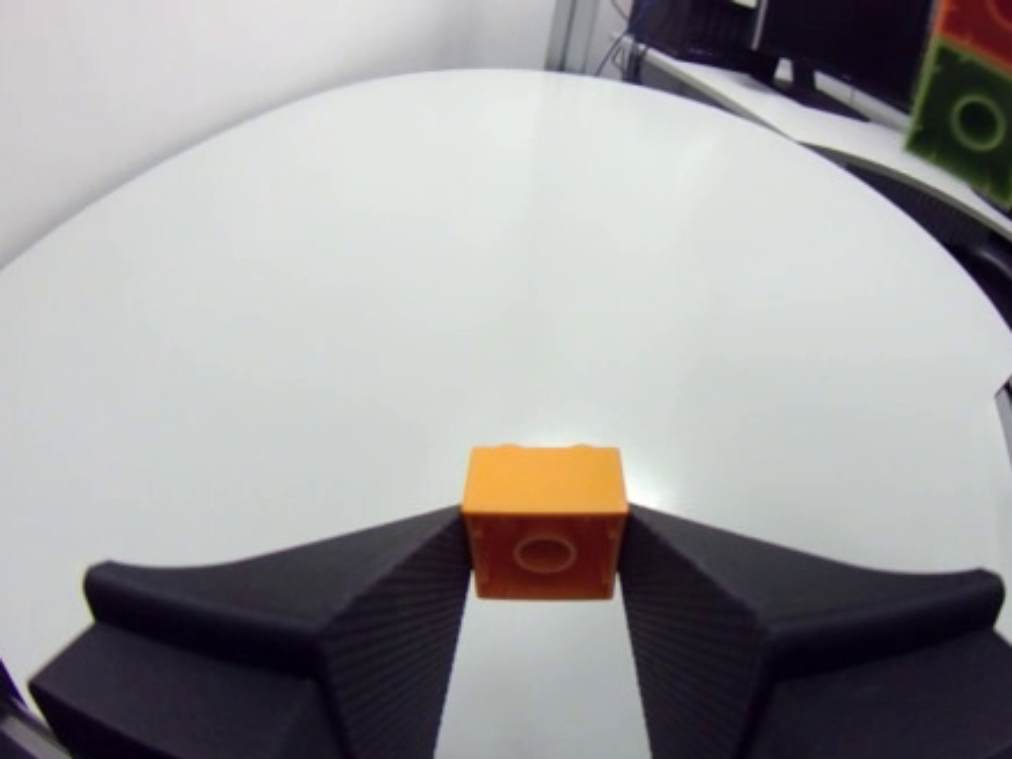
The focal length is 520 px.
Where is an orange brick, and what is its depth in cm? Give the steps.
Location: (547, 492)
Edge pixels: (466, 522), (623, 522)
Size in pixels = 623 - 466 = 157 px
True size: about 2.9 cm
Distance = focal length * true size / size in pixels = 520 * 2.9 / 157 = 9.6 cm
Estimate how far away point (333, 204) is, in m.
0.394
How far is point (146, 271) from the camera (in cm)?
31.1
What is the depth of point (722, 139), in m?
0.666
